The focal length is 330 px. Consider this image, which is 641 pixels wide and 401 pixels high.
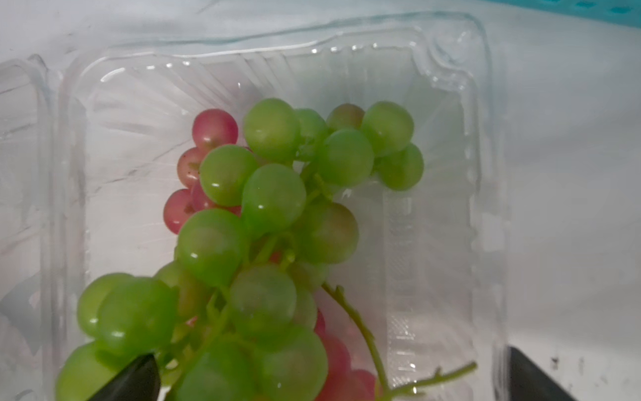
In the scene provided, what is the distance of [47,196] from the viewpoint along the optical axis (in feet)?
0.55

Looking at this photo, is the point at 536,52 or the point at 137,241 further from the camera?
the point at 137,241

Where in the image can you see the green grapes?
[269,212]

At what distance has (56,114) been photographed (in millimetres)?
167

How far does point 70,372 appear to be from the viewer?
0.08m

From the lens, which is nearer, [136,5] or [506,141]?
[506,141]

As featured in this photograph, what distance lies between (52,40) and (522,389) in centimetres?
23.5

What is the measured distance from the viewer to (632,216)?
0.13m

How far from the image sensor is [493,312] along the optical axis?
136 millimetres

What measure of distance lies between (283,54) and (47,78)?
12.3 centimetres

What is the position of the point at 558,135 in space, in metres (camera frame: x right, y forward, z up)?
(0.096, 0.132, 0.024)

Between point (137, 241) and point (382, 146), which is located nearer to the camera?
point (382, 146)

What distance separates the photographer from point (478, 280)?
137 millimetres

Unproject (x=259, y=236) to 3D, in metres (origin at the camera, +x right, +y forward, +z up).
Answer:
(-0.017, 0.094, -0.009)

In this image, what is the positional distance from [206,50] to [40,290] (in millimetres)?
138

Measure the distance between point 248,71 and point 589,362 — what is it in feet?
0.59

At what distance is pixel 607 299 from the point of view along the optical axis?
13.0cm

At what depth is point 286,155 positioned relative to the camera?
102 millimetres
